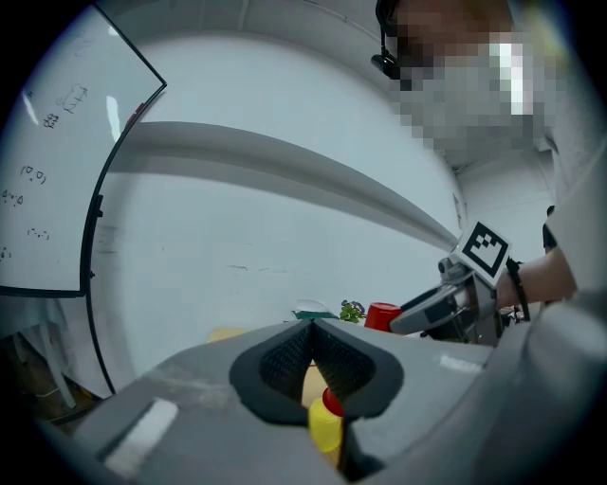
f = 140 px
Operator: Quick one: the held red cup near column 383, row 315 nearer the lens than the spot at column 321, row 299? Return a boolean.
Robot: True
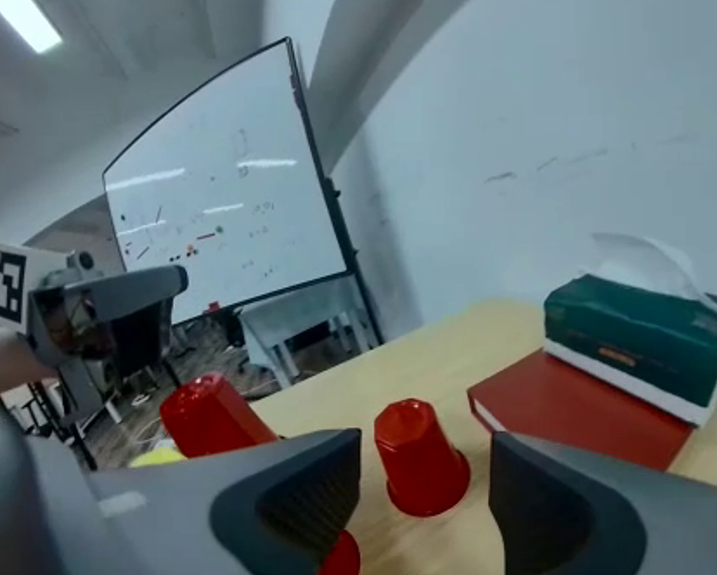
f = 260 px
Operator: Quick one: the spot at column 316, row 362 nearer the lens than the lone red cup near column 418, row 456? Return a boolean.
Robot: False
